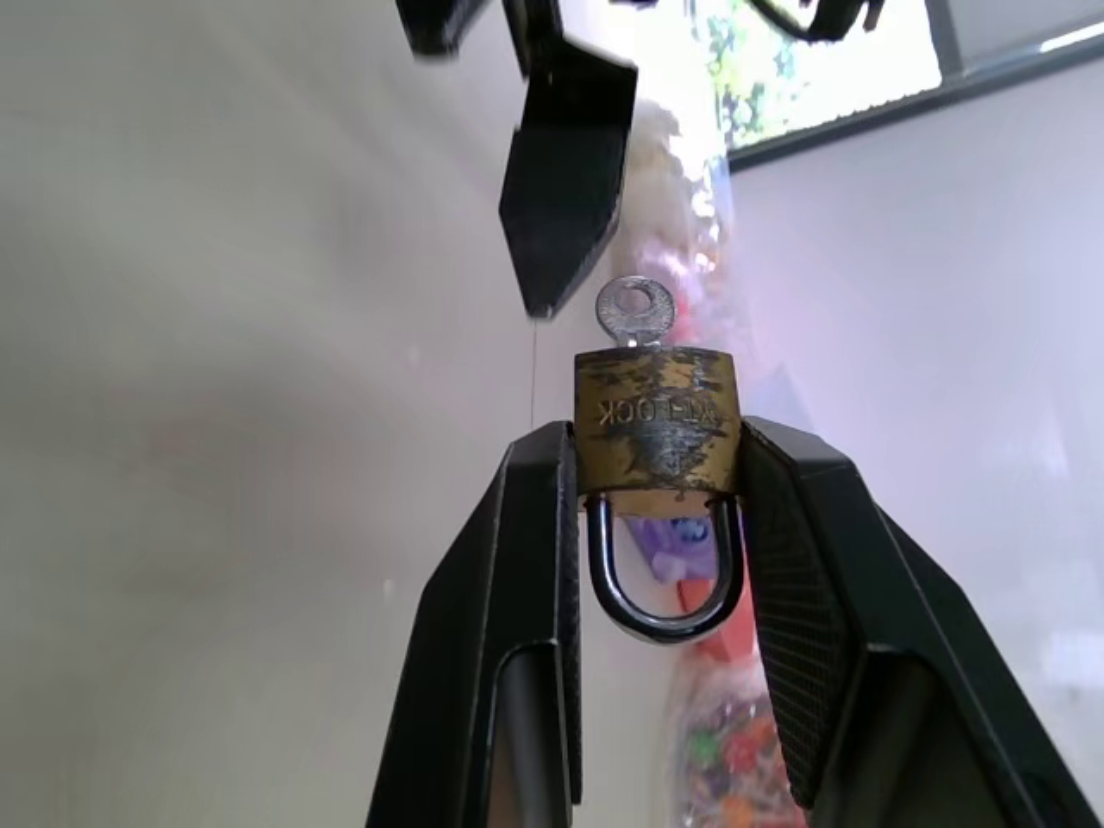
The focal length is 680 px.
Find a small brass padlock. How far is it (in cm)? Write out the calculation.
Pixel: (658, 409)
Endpoints: (579, 461), (736, 457)
Size in the image = sqrt((736 - 579)^2 + (461 - 457)^2) = 157 px
Physical size: about 2.1 cm
Depth = focal length * physical size / size in the image = 680 * 2.1 / 157 = 9.1 cm
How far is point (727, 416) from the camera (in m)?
0.096
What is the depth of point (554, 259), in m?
0.149
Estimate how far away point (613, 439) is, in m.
0.094
